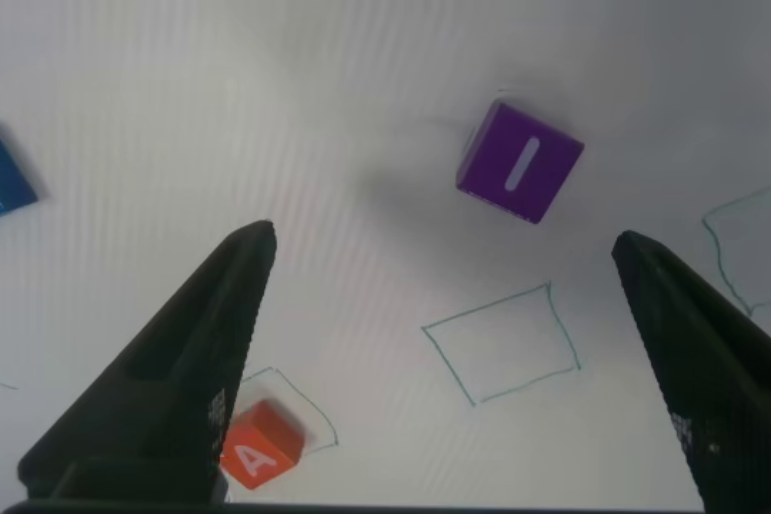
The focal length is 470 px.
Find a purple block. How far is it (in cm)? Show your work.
Pixel: (523, 154)
Edges: (472, 141), (560, 185)
Size in pixels = √((560 - 472)² + (185 - 141)²) = 98 px
True size ≈ 3.1 cm
Depth = focal length · true size / size in pixels = 470 · 3.1 / 98 = 14.9 cm
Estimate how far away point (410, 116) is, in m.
0.154
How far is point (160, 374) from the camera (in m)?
0.082
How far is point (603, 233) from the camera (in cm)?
16.8
